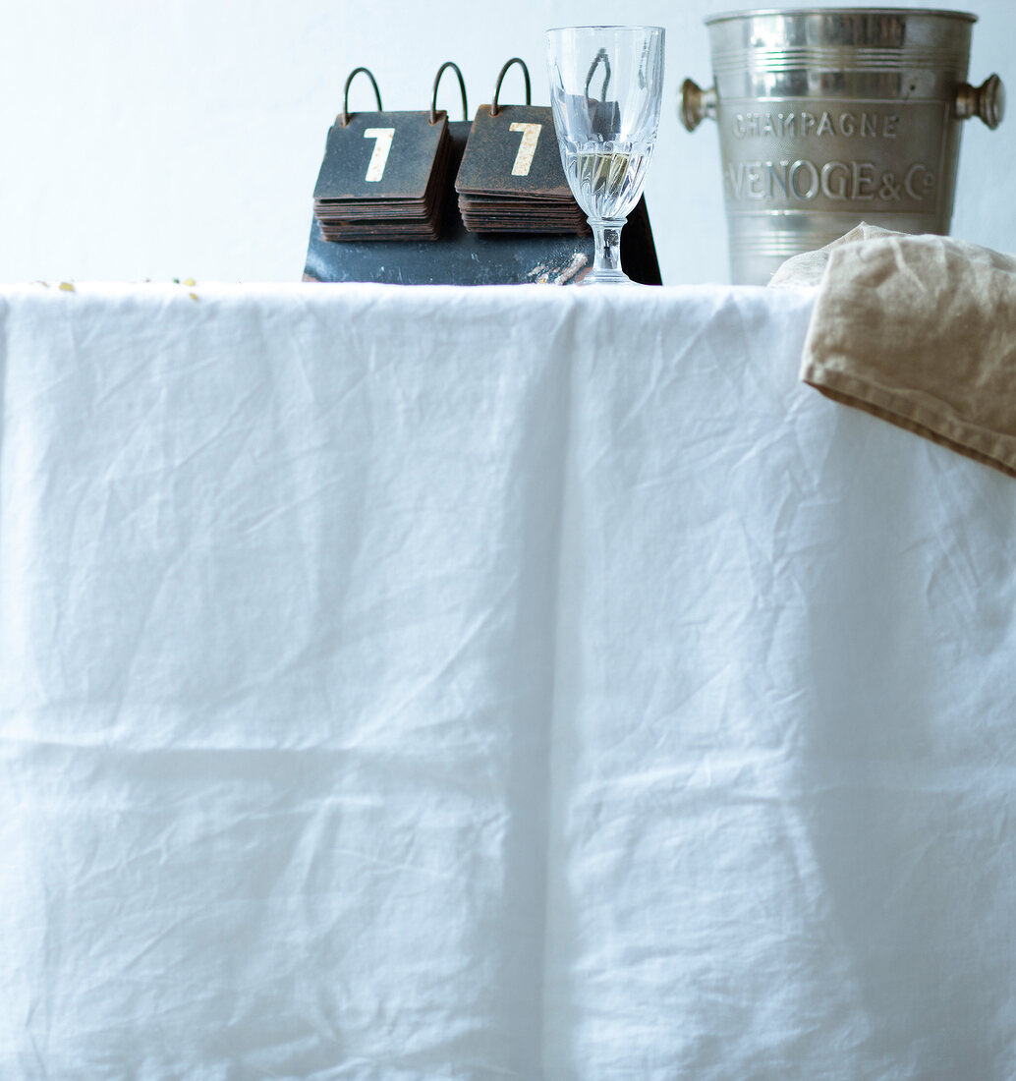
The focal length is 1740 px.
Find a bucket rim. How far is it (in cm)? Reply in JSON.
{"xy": [839, 12], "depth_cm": 122.4}
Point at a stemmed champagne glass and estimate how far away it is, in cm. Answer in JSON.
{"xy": [605, 123], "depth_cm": 104.5}
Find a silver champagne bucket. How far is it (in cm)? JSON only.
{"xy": [836, 125], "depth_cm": 124.3}
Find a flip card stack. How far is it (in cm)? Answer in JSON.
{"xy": [384, 177], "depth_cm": 118.5}
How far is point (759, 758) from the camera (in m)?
0.97
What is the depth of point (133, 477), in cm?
97.4
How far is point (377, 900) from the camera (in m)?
0.99
